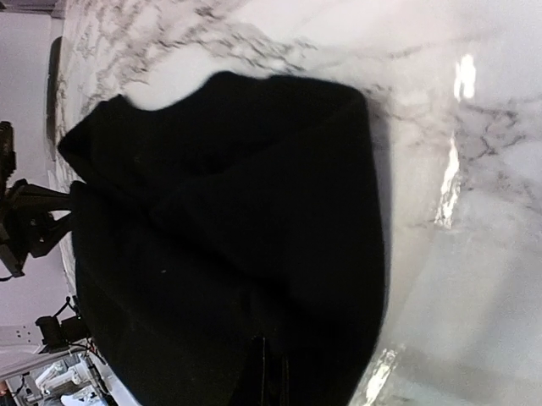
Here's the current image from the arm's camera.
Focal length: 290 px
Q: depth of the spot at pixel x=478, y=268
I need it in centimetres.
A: 6.1
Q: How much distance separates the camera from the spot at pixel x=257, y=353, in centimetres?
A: 7.9
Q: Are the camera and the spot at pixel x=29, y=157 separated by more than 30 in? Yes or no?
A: No
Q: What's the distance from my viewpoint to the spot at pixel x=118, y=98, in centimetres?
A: 18.6
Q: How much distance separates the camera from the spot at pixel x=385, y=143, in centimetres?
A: 7.4
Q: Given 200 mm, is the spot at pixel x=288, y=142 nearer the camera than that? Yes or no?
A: Yes
